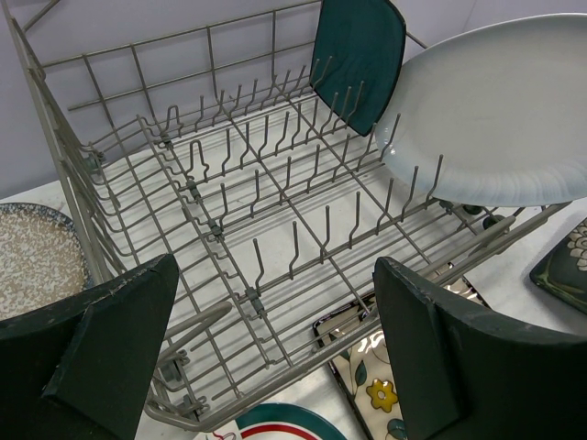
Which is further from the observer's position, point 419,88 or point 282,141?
point 282,141

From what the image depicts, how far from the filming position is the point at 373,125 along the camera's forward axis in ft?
1.723

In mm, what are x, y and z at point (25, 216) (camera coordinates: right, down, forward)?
(-359, -9, 489)

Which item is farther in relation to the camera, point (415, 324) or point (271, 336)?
point (271, 336)

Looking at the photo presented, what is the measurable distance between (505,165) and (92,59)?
0.524 meters

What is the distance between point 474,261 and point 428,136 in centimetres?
17.6

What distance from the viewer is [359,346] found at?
0.417 meters

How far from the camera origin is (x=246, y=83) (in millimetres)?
613

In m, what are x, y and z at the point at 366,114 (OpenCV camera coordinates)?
(0.118, -0.161, 0.529)

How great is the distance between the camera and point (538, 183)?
0.378 m

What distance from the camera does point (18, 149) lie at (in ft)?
1.610

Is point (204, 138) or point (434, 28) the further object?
point (434, 28)

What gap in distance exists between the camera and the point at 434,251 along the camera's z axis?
0.501 meters

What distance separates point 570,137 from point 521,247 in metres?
0.212

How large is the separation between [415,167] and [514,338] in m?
0.466

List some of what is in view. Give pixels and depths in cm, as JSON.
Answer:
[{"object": "rack", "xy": [229, 202], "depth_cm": 53.0}, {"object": "oval plate", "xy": [496, 110], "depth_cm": 40.0}, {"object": "teal plate", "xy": [359, 56], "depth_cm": 50.1}]

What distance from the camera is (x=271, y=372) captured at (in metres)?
0.404

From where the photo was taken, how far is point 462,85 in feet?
1.376
